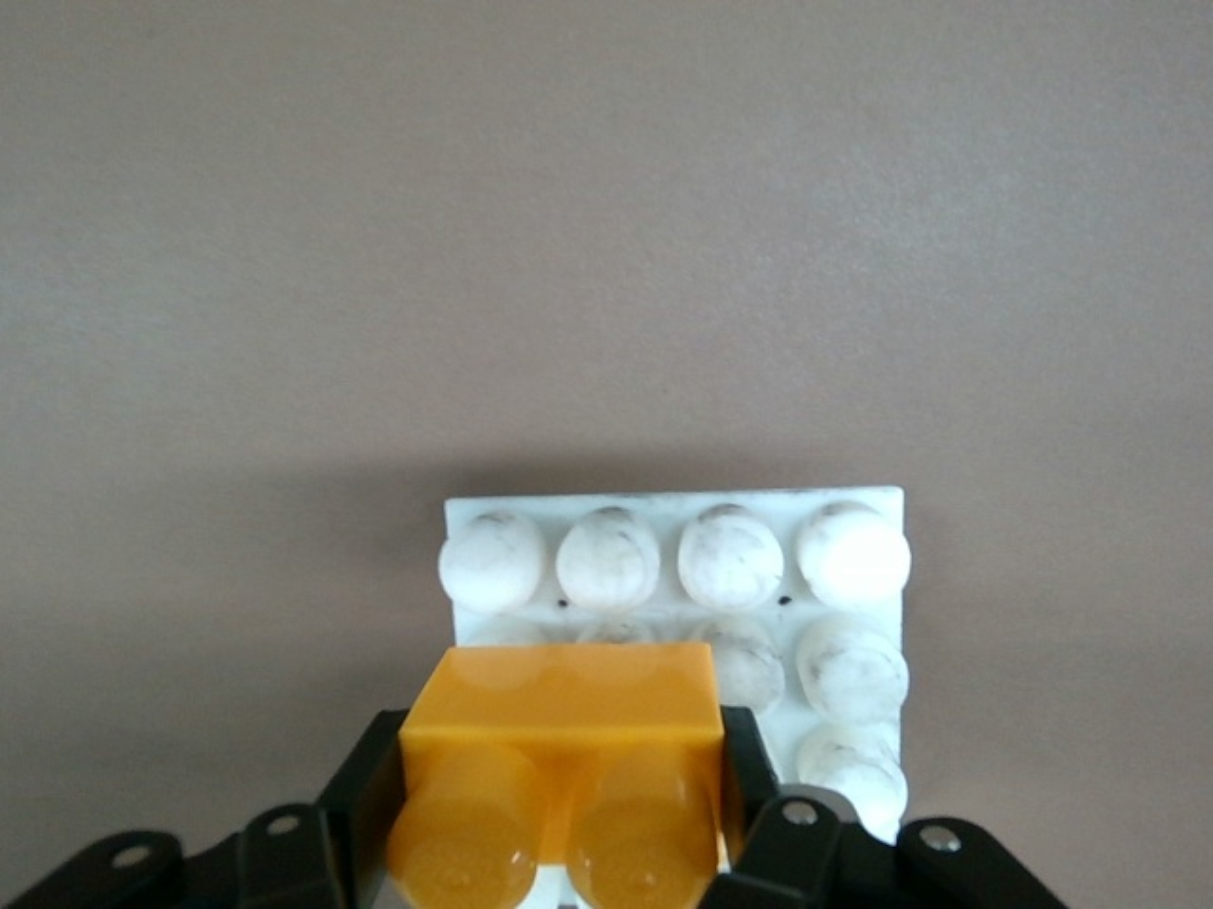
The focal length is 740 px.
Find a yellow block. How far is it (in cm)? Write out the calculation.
Position in the image: (571, 756)
Edges: (406, 776), (719, 776)
Apparent span = 719 - 406 = 313 px
True span: about 5.9 cm
Distance = focal length * true span / apparent span = 740 * 5.9 / 313 = 13.9 cm
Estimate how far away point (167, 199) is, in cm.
21.1
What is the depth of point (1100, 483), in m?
0.20
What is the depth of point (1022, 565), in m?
0.20
